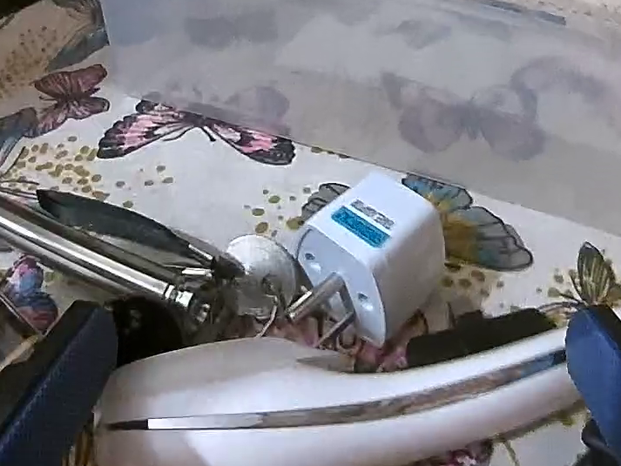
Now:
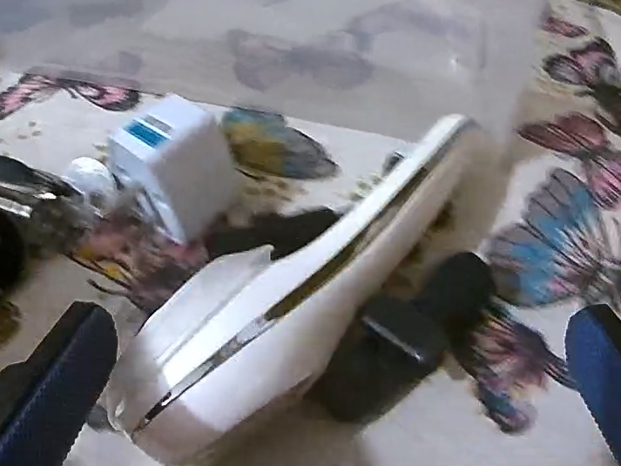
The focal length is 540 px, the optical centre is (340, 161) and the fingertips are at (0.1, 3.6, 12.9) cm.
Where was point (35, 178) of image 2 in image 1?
[180, 246]
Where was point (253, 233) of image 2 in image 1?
[459, 337]
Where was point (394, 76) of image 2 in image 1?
[568, 148]
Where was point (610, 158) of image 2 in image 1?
out of view
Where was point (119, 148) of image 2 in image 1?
[316, 234]
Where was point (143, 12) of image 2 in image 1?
[277, 40]
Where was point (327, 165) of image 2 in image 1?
[522, 254]
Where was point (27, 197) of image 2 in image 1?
[170, 272]
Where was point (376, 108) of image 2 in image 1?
[556, 186]
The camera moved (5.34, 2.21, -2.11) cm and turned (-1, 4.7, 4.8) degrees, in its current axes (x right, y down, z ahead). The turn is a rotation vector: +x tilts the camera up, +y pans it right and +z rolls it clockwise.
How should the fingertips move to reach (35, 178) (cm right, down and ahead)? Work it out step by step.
Same point in image 1: (180, 246)
Lens distortion: too large to triangulate
Estimated depth ≈ 17.3 cm
Right of the camera ≈ -11.0 cm
Down from the camera ≈ 0.6 cm
From the fingertips = (right, down, depth) - fingertips = (-11.0, 0.6, 17.3) - (0.1, 3.6, 12.9) = (-11.1, -3.0, 4.4) cm
Between the fingers? no
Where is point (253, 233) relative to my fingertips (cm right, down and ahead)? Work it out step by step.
Same point in image 1: (459, 337)
Lens distortion: small
With the camera's turn undone = (459, 337) rotated by (1, -4.7, -4.8) degrees = (426, 316)
Disparity in x = 426 - 253 = 173 px
Pixels from centre = 426 - 340 = 86 px
Depth = (focal length × move right - pixels from centre × move ahead) / disparity = (540 × 5.34 - 86 × (-2.11)) / 173 = (2883.6 - (-181.46)) / 173 = 3065.06 / 173 = 17.7 cm
Right of the camera = (x - centre x) × depth / focal length = (253 - 340) × 17.7 / 540 = -2.9 cm
Down from the camera = (y - centre y) × depth / focal length = (233 - 161) × 17.7 / 540 = 2.4 cm
From the fingertips = (right, down, depth) - fingertips = (-2.9, 2.4, 17.7) - (0.1, 3.6, 12.9) = (-3.0, -1.2, 4.8) cm
Between the fingers? no
